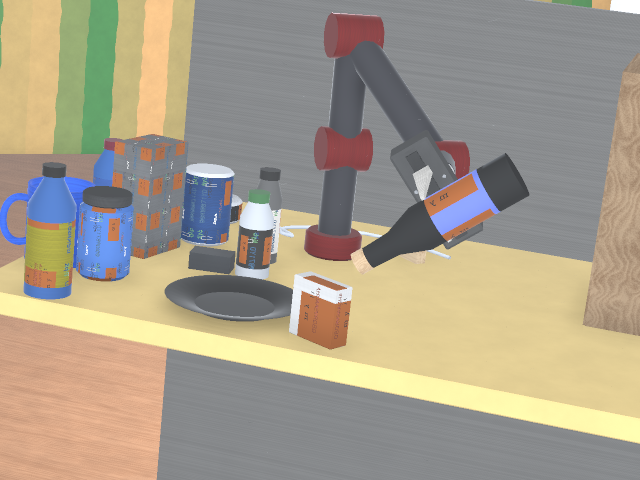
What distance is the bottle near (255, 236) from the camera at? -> Approximately 6.6 feet
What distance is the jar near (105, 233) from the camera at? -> Approximately 6.3 feet
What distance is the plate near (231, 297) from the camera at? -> Approximately 6.3 feet
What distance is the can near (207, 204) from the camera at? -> Approximately 7.0 feet
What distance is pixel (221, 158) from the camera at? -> Approximately 8.5 feet
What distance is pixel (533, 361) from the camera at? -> Approximately 6.0 feet
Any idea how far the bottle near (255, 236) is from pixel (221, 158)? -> Approximately 1.9 feet
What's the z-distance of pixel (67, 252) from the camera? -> Approximately 6.1 feet
